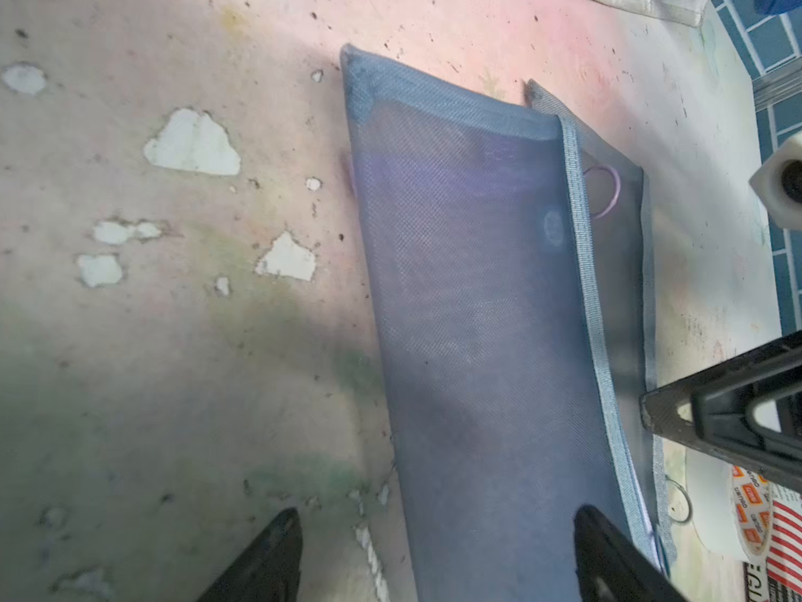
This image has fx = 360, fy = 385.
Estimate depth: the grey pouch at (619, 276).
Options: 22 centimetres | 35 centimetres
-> 22 centimetres
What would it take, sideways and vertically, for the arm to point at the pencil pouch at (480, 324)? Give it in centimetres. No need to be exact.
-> right: 2 centimetres, then up: 2 centimetres
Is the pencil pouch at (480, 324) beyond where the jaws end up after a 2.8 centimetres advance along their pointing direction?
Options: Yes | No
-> Yes
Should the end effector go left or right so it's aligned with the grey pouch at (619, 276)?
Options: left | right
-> right
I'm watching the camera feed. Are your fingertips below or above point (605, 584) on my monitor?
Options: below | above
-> above
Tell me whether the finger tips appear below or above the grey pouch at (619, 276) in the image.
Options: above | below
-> below
